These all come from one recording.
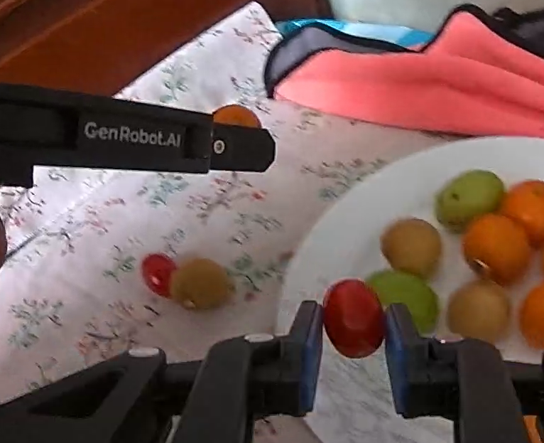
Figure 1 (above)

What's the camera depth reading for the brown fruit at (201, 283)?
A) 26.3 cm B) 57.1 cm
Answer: A
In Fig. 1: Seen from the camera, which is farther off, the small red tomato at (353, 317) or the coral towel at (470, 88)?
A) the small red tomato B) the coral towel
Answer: B
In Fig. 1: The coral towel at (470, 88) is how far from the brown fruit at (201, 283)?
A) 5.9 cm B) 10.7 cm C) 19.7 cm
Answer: C
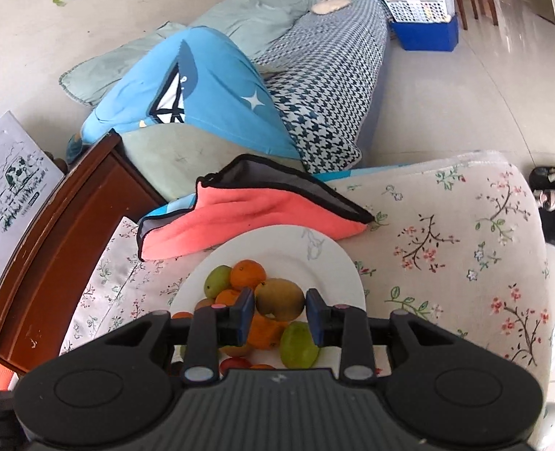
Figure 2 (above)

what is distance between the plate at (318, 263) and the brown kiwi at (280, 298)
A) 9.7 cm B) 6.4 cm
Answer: A
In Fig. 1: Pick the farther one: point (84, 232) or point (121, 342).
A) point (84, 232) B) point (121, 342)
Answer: A
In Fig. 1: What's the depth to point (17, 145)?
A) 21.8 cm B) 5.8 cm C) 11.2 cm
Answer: C
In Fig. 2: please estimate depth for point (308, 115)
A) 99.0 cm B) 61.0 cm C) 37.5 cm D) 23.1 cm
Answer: C
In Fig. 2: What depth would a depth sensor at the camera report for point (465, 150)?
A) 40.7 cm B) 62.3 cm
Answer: B
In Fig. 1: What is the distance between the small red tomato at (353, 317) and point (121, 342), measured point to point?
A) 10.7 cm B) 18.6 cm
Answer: B
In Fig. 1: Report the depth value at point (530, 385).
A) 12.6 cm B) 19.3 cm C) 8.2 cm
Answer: C
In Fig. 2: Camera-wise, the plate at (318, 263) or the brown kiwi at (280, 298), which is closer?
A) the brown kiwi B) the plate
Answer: A
